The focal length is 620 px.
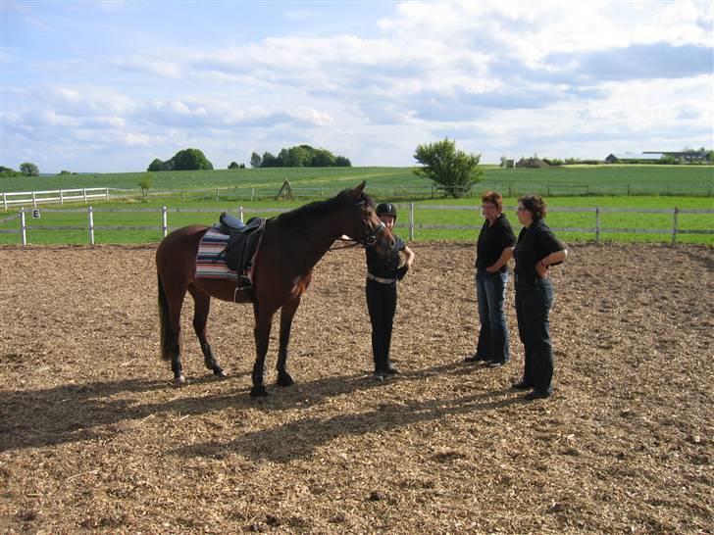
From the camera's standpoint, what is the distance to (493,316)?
6.82m

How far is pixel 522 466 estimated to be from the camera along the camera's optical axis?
4.38 metres

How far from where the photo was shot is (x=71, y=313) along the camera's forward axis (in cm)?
952

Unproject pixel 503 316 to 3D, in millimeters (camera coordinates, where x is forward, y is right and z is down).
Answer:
(6863, 1625, 538)

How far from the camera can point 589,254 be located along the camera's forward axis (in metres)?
15.3

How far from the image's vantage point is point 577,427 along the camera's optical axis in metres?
5.09

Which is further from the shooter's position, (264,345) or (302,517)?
(264,345)

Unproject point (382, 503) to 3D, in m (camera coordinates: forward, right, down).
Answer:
(3.87, 0.16, 1.48)

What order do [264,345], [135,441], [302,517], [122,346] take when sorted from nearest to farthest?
[302,517] < [135,441] < [264,345] < [122,346]

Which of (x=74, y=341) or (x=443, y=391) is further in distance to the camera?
(x=74, y=341)

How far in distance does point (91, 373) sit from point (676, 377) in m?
6.10

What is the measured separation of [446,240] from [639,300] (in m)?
8.37

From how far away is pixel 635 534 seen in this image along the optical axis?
3500 mm

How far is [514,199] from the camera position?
4334 cm

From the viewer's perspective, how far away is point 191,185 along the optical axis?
232 ft

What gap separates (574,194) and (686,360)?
41719 millimetres

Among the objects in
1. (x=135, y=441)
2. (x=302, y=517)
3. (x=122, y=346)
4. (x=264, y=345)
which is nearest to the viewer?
(x=302, y=517)

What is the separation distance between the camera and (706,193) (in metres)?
44.3

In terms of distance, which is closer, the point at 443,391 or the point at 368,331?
the point at 443,391

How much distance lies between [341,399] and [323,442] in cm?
100

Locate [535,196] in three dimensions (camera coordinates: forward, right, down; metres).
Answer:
(5.71, 1.65, -0.66)

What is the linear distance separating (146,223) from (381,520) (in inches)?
996

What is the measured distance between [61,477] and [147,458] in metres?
0.58
